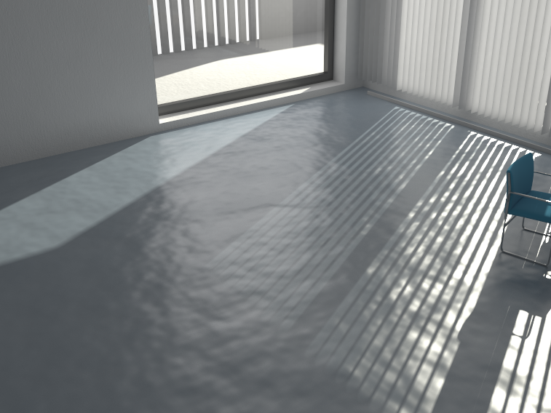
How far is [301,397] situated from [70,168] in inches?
167

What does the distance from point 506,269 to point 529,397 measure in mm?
1442

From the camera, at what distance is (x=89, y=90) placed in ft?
23.9

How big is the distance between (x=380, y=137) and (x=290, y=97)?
1.81 meters

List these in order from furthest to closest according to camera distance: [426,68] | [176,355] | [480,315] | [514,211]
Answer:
1. [426,68]
2. [514,211]
3. [480,315]
4. [176,355]

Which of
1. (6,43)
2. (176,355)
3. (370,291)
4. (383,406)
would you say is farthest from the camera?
(6,43)

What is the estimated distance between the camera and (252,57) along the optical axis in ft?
28.9

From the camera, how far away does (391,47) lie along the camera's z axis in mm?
8857

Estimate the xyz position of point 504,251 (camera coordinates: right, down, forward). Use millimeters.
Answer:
(1864, 371, 5203)

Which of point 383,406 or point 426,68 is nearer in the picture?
point 383,406

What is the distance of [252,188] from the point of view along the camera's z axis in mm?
6424

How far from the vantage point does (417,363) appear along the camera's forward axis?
4.00 m

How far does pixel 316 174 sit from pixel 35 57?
3192 mm

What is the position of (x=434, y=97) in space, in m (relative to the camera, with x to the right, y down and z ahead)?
(2.11, -1.46, 8.52)

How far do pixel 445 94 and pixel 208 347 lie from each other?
17.9ft

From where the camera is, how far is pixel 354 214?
5.88 m

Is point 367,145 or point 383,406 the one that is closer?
point 383,406

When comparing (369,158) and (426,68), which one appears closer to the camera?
(369,158)

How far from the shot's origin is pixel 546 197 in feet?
17.0

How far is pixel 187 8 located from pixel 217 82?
1.05 m

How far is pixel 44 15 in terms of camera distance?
22.1 feet

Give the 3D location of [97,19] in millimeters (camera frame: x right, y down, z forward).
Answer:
(-1925, -2035, 7075)

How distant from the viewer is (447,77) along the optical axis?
8228 mm
